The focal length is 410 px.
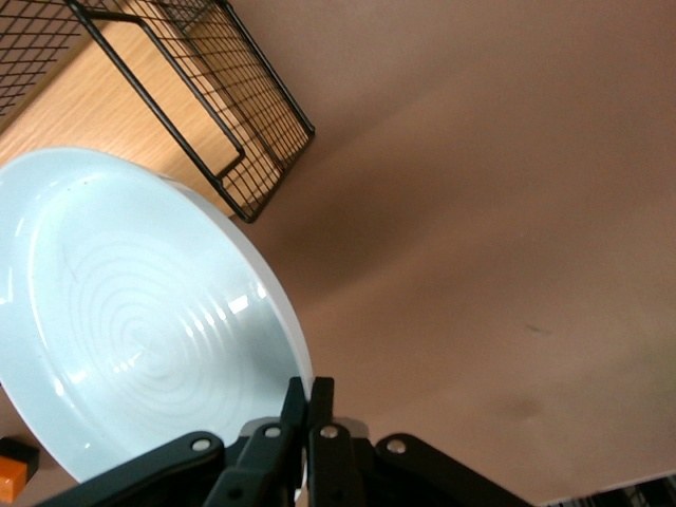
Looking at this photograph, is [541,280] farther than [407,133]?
Yes

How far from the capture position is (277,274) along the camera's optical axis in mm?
532

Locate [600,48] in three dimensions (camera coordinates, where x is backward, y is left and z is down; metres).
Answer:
(-0.382, -0.245, -0.196)

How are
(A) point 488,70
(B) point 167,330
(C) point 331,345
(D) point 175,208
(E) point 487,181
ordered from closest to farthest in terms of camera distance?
1. (D) point 175,208
2. (B) point 167,330
3. (A) point 488,70
4. (E) point 487,181
5. (C) point 331,345

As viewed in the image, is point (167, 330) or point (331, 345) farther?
point (331, 345)

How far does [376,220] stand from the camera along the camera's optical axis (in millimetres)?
484

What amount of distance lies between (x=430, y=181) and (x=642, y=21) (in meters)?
0.235

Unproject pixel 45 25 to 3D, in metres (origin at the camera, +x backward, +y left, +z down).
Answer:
(-0.400, 0.290, -0.226)

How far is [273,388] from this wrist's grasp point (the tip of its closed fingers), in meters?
0.021

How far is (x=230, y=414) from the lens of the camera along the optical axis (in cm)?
18.9

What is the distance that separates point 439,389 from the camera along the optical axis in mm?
602

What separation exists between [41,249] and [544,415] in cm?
66.1

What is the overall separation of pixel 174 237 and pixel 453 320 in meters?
0.445

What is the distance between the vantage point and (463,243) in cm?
48.9

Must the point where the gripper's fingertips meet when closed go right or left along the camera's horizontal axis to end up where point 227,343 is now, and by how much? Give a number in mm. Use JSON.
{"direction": "left", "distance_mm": 39}

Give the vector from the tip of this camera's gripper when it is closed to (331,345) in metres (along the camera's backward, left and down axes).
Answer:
(-0.416, 0.003, 0.069)

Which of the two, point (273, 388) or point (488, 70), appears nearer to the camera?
point (273, 388)

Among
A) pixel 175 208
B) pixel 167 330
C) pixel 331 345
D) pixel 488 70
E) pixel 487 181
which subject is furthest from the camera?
pixel 331 345

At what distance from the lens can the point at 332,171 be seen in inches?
18.19

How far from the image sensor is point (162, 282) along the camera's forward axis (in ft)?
0.585

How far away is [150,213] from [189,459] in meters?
0.099

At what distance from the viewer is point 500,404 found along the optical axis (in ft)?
1.989

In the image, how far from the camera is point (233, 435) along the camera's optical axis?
19.1 cm

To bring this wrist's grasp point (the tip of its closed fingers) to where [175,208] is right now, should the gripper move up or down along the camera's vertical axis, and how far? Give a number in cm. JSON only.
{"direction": "up", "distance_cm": 7.8}

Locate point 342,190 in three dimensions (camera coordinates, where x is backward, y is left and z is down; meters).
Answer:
(-0.471, -0.002, -0.074)

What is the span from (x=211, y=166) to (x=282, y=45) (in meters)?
0.180

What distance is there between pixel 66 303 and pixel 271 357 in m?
0.114
